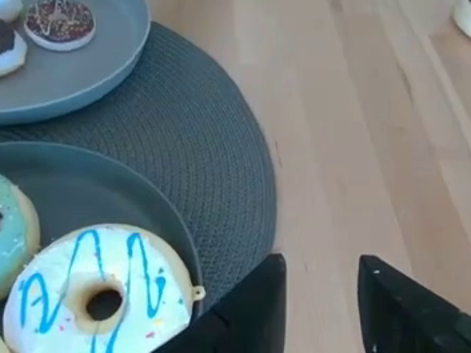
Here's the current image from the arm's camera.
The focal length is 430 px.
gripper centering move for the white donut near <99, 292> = 10.3 centimetres to the left / 5.6 centimetres down
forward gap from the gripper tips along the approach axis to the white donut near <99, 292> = 8.9 centimetres
